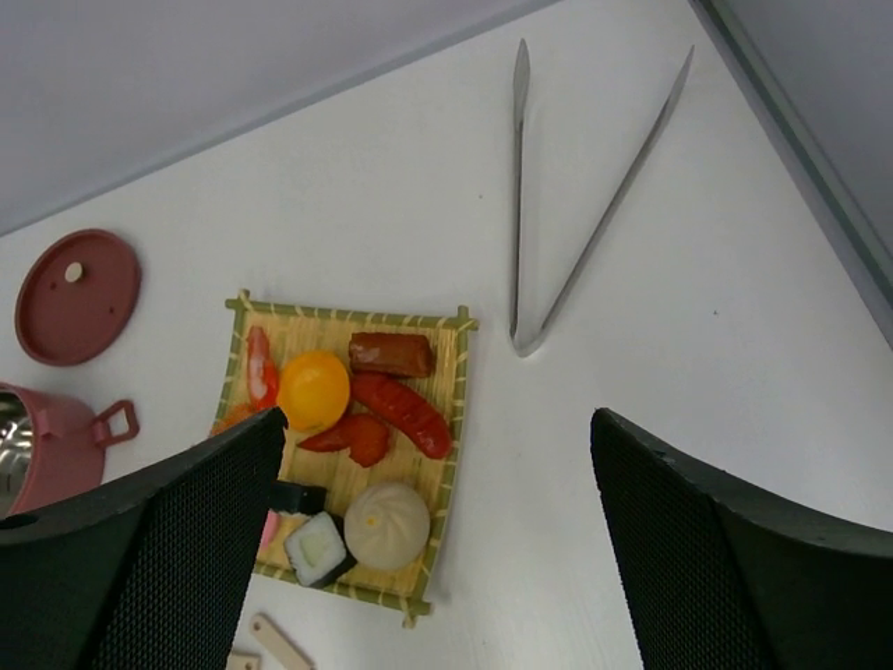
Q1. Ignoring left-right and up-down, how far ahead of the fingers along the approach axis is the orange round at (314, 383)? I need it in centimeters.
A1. 16.1 cm.

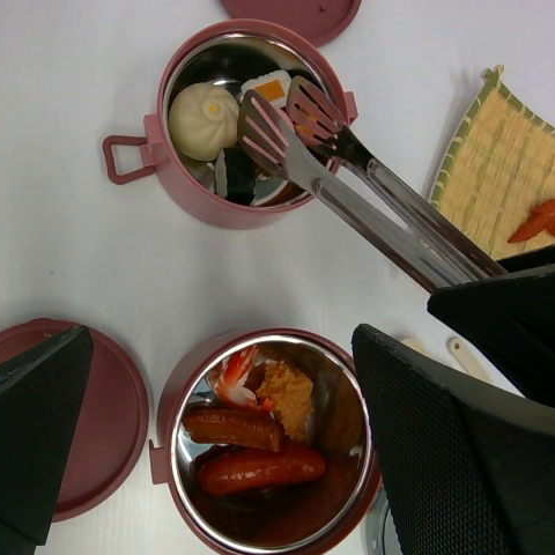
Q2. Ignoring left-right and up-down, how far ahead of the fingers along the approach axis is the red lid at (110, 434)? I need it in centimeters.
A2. 4.8 cm.

